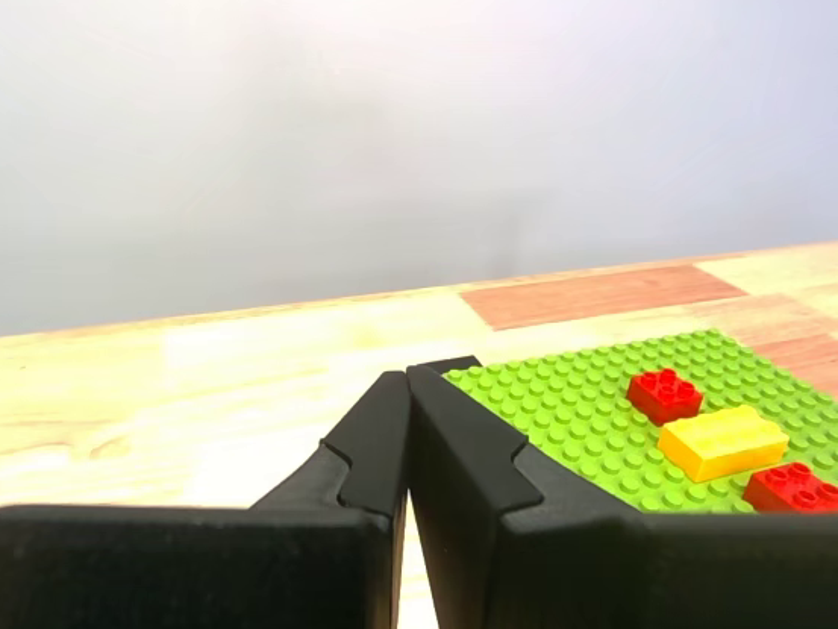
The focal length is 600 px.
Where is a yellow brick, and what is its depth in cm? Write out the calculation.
Position in the image: (728, 441)
Edge pixels: (667, 456), (779, 429)
Size in the image = √((779 − 667)² + (456 − 429)²) = 115 px
True size ≈ 6.7 cm
Depth = focal length × true size / size in the image = 600 × 6.7 / 115 = 35.0 cm
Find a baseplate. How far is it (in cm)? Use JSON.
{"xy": [562, 399], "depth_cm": 40.7}
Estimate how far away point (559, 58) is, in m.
1.07
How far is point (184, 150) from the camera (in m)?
0.95
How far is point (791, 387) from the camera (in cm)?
42.3
